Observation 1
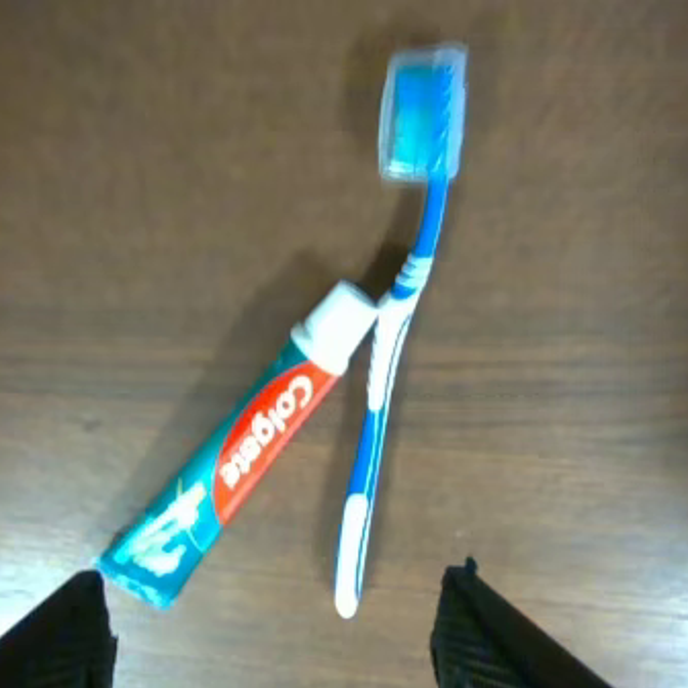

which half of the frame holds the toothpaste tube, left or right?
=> left
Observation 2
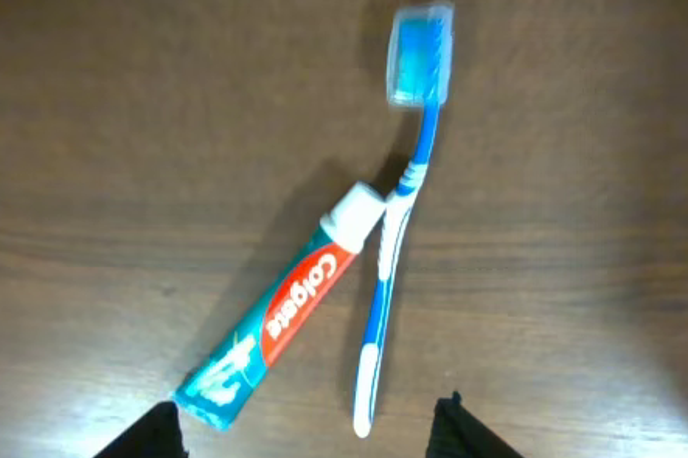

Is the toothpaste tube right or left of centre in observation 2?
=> left
